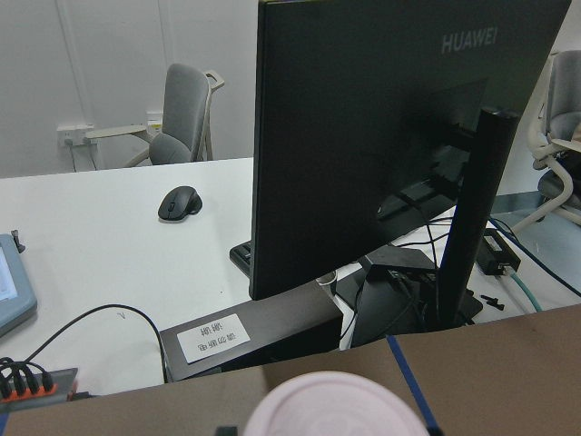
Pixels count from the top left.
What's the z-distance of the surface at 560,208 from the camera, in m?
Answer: ~1.664 metres
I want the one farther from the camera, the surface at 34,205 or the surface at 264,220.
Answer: the surface at 34,205
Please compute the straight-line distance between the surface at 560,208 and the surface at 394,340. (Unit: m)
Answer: ~1.532 metres
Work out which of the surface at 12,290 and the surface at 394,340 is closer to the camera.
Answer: the surface at 394,340
